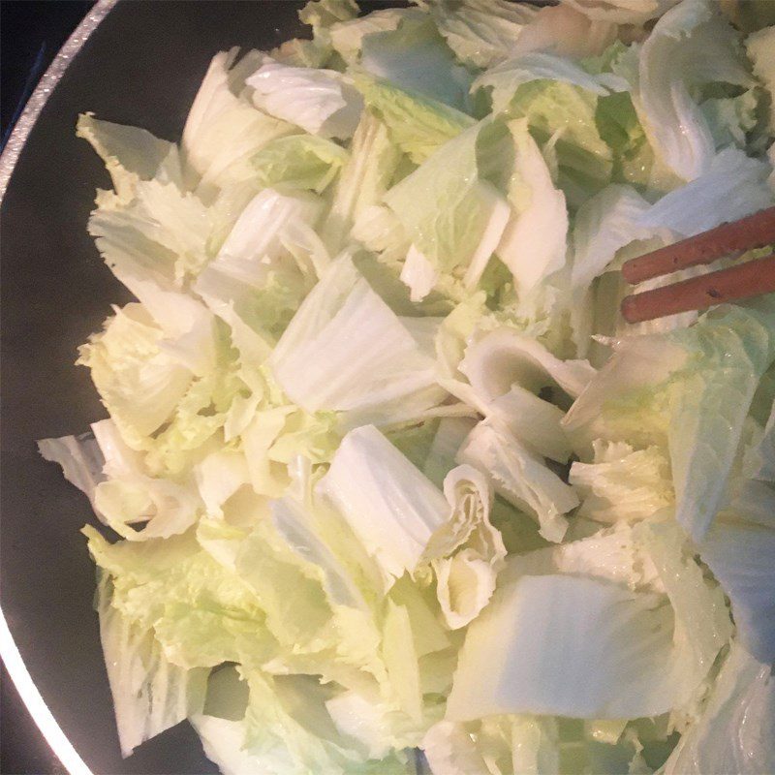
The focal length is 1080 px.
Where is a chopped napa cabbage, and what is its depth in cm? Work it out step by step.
Location: (569, 662)
Endpoints: (458, 662), (669, 642)
Size in pixels = sqrt((669 - 458)^2 + (662 - 642)^2) = 212 px
Physical size: about 6.5 cm
Distance = focal length * physical size / size in pixels = 1080 * 6.5 / 212 = 33.1 cm
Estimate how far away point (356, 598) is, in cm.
35.3
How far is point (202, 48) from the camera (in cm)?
43.5
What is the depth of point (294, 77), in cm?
41.6
